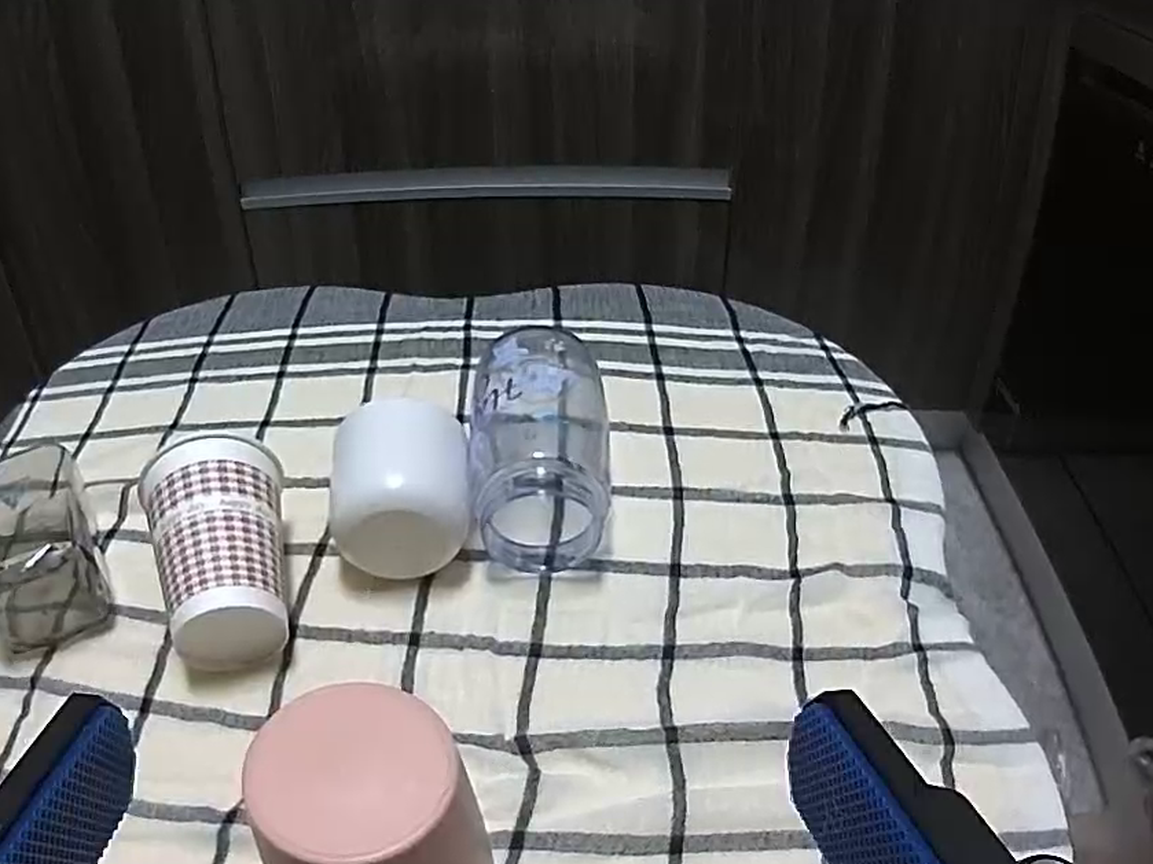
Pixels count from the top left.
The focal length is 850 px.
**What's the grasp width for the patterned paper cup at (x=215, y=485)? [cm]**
5.8

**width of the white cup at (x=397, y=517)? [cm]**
6.2

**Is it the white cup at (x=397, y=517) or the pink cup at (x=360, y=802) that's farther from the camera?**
white cup

